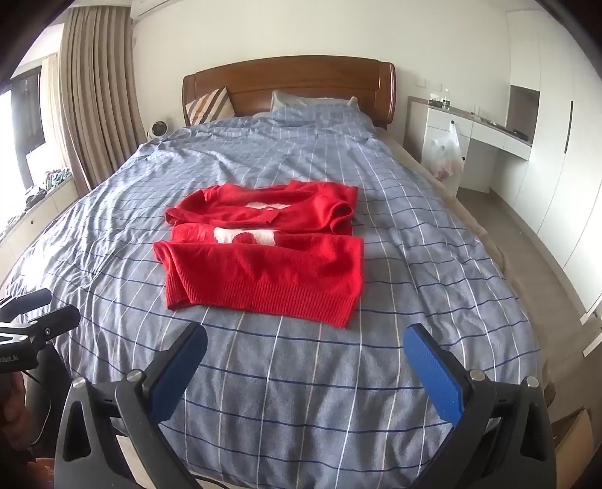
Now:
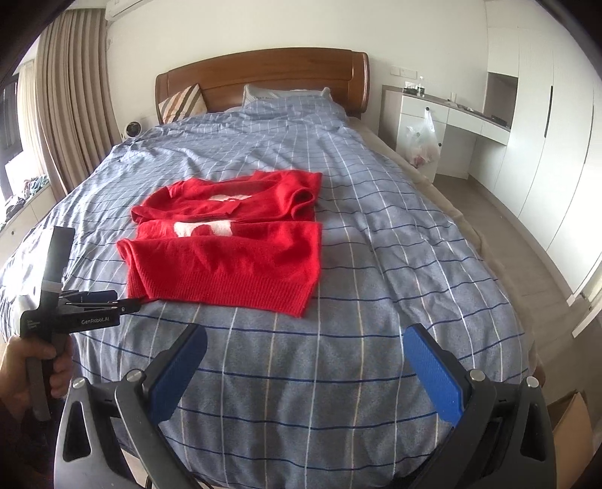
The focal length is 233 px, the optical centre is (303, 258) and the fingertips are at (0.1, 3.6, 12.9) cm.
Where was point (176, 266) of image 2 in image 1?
[218, 272]
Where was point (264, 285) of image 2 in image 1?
[308, 296]
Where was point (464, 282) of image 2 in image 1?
[489, 300]
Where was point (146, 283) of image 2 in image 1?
[188, 288]
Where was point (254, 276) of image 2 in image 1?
[298, 286]
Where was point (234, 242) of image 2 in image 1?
[278, 252]
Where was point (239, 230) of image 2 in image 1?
[283, 241]
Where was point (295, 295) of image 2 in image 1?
[339, 307]
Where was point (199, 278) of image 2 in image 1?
[242, 285]
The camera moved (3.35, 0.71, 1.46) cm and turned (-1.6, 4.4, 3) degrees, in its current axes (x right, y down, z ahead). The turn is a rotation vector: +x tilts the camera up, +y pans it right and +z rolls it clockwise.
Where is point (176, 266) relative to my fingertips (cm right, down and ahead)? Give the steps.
Match in image 1: (218, 272)
Lens distortion: too large to triangulate
Estimated depth ≈ 28.6 cm
Right of the camera ≈ -17.6 cm
Down from the camera ≈ 1.0 cm
From the fingertips = (right, down, depth) - fingertips = (-17.6, 1.0, 28.6) - (0.1, 3.6, 12.9) = (-17.7, -2.6, 15.7) cm
Between the fingers? no
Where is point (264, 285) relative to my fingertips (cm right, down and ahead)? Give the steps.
Match in image 1: (308, 296)
Lens distortion: small
Corrected for the turn = (308, 296) rotated by (1.6, -4.4, -3) degrees = (292, 290)
Shift in x = 292 - 264 = 28 px
Pixels from centre = 292 - 303 = -11 px
Depth = (focal length × move right - pixels from centre × move ahead) / shift = (233 × 3.35 - (-11) × 1.46) / 28 = (780.55 - (-16.06)) / 28 = 796.61 / 28 = 28.5 cm
Right of the camera ≈ -4.9 cm
Down from the camera ≈ 3.4 cm
From the fingertips = (right, down, depth) - fingertips = (-4.9, 3.4, 28.5) - (0.1, 3.6, 12.9) = (-5.0, -0.2, 15.6) cm
Between the fingers? no
